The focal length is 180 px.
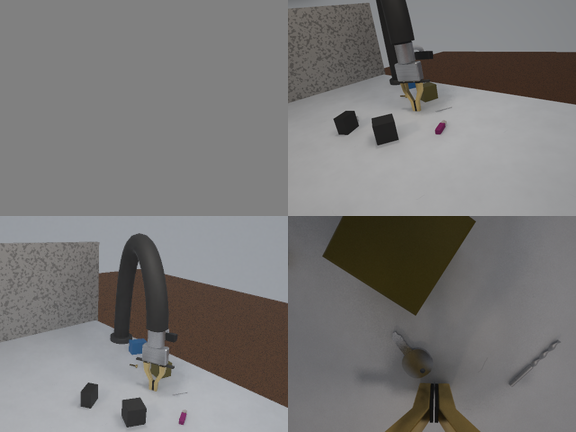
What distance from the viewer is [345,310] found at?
0.130m

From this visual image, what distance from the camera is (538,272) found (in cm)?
12.6

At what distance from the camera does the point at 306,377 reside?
14.0 centimetres

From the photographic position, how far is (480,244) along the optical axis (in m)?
0.122

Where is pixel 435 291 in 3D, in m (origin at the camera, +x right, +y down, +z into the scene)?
(0.003, -0.023, 0.128)

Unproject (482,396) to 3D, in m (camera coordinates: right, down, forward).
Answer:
(0.041, 0.058, 0.144)

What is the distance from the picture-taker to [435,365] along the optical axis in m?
0.139

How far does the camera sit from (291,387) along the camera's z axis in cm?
14.2

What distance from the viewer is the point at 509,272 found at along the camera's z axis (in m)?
0.126

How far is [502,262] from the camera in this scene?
0.125 m

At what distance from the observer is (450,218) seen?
0.075 m

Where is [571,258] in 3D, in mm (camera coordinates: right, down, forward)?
(97, -46, 124)
